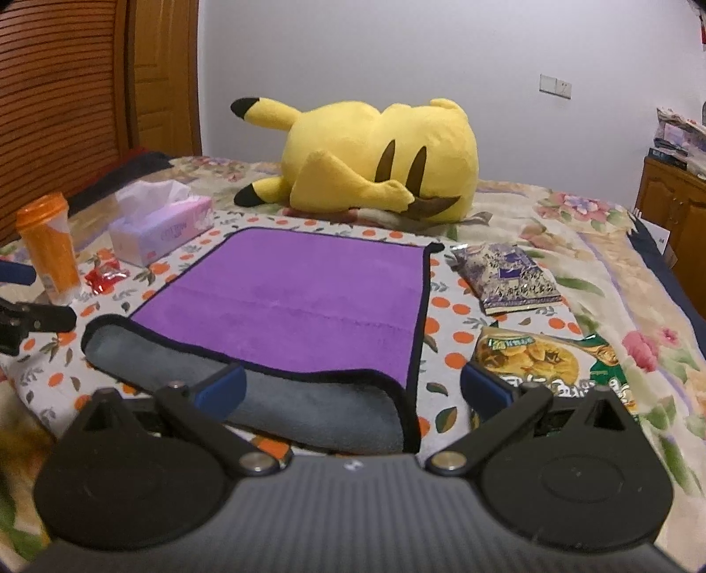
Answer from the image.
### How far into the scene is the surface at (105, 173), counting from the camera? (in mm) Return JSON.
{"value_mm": 678}

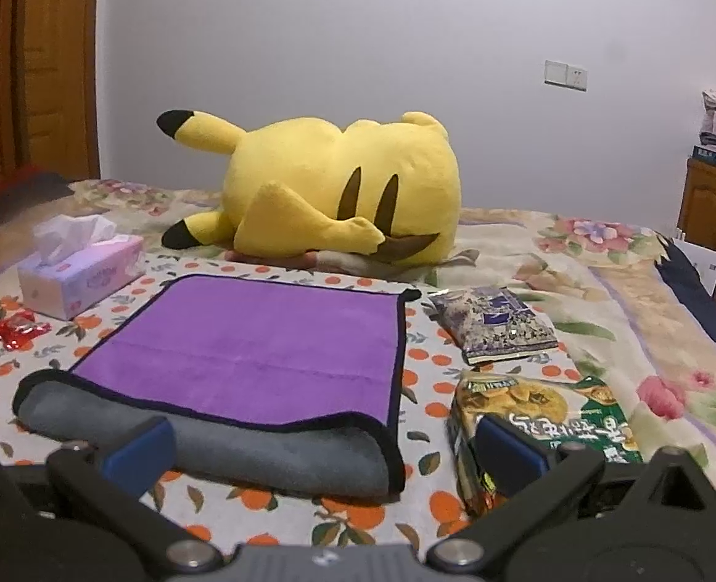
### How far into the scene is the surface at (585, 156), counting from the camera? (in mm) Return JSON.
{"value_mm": 1545}

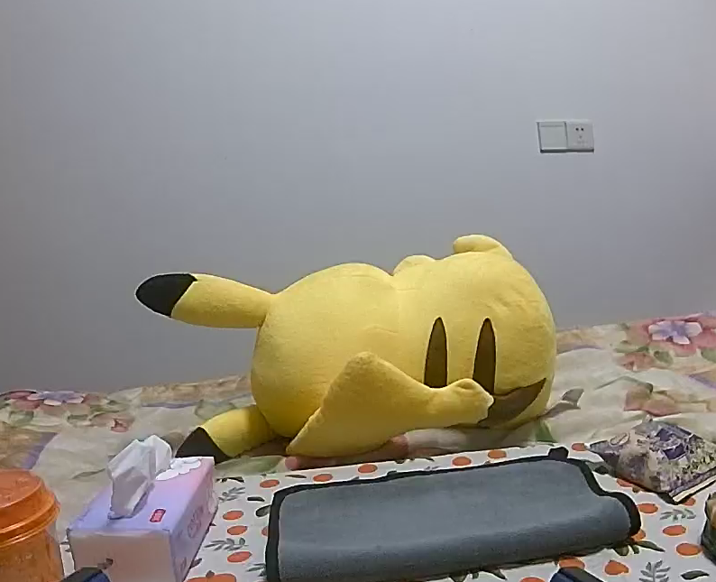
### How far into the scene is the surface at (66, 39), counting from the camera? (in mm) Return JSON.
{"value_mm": 1716}

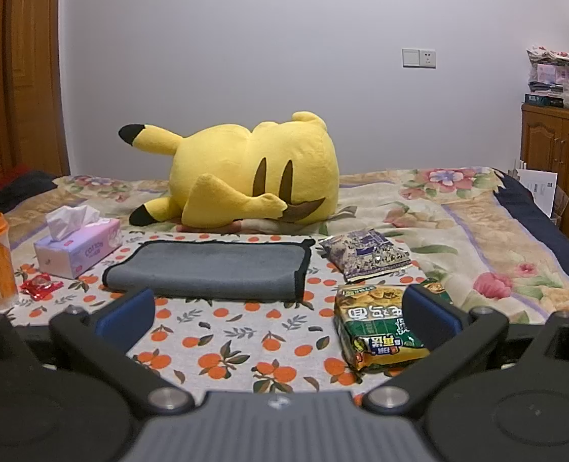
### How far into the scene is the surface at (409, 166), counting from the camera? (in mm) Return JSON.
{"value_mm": 1793}

